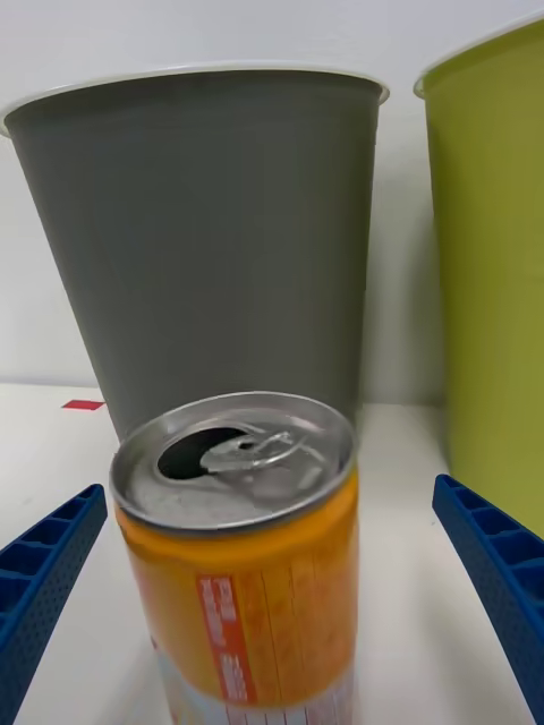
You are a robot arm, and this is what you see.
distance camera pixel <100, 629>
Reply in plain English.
About 0.210 m.
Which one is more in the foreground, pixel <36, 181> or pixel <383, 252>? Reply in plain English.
Pixel <36, 181> is nearer the lens.
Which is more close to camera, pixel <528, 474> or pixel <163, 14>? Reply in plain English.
pixel <528, 474>
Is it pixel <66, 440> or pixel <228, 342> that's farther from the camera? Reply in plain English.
Pixel <66, 440> sits farther back.
